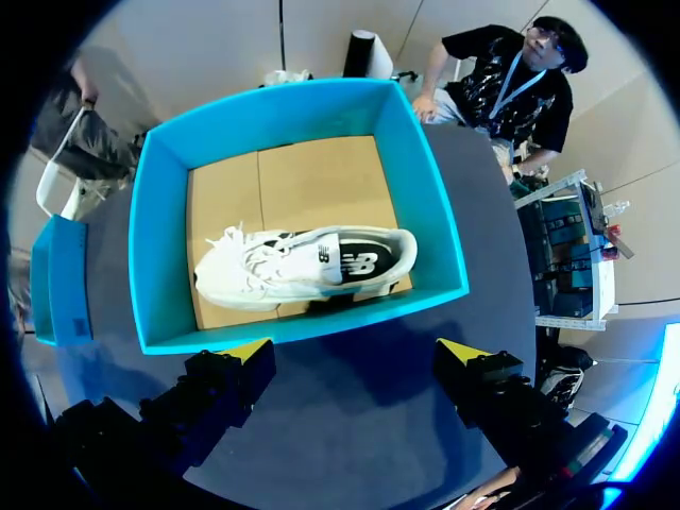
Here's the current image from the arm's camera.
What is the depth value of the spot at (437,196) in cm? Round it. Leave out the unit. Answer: 23
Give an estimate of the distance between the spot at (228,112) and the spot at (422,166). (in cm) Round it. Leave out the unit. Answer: 27
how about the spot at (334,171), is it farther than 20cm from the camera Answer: yes
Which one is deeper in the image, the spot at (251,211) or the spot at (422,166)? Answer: spot at (251,211)
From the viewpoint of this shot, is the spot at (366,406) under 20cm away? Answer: no
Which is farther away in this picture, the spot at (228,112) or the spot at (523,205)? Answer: spot at (523,205)
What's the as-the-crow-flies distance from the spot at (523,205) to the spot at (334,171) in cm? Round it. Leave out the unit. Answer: 135
